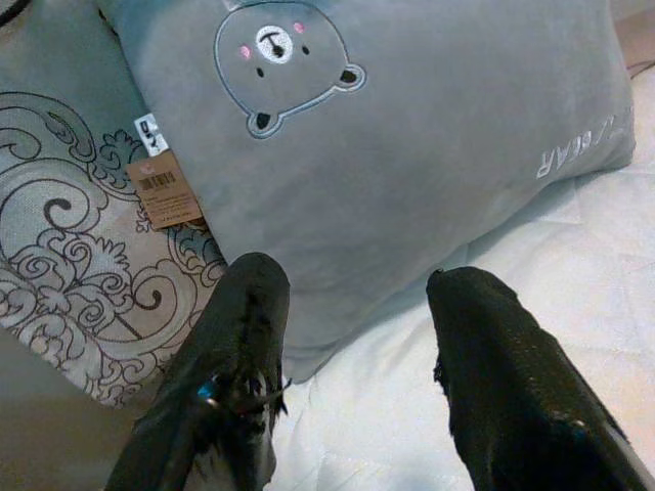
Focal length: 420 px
Prompt: The spot at x=124, y=33 — depth, in m? Leave out the unit.
Response: 0.28

Prompt: Which of the spot at x=262, y=428 or the brown tag near x=166, y=189 is the shorter distance from the camera?
Response: spot at x=262, y=428

Prompt: From where the camera sits, does the spot at x=383, y=174 lie nearer than the spot at x=210, y=332?
Response: no

Prompt: Depth estimate for the spot at x=464, y=198, please. Answer in m. Leave out the unit.
Response: 0.29

Prompt: Based on this photo, what's the distance between the brown tag near x=166, y=189 and the spot at x=124, y=33, in m? Leave out the unit.
Response: 0.11

